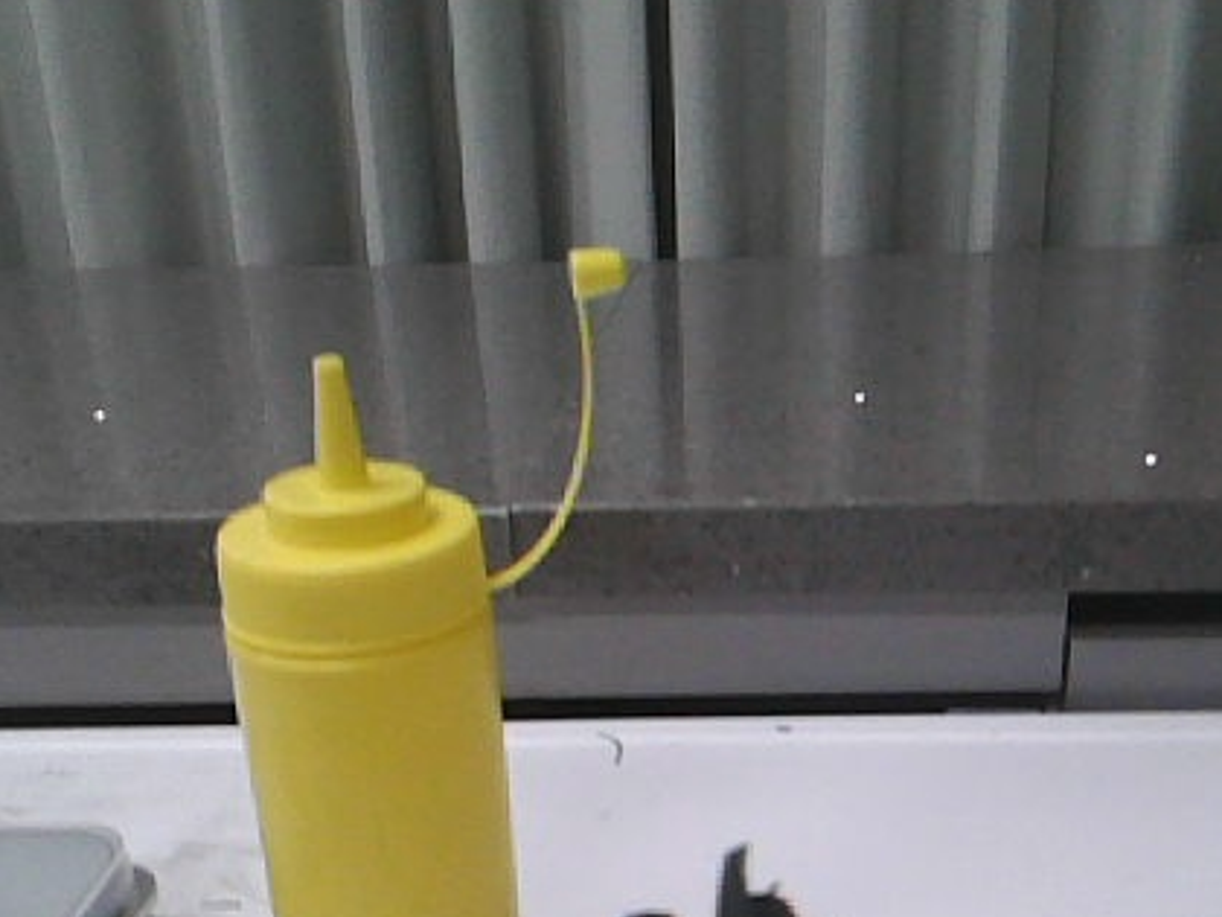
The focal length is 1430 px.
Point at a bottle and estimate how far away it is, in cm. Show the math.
Pixel: (353, 569)
Edges: (252, 772), (503, 740)
Size in the image = √((503 − 252)² + (772 − 740)²) = 253 px
Actual size ≈ 6.0 cm
Depth = focal length × actual size ÷ size in the image = 1430 × 6.0 ÷ 253 = 33.9 cm
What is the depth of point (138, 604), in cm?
59.2
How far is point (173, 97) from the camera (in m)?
1.146
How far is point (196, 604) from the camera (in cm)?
59.0
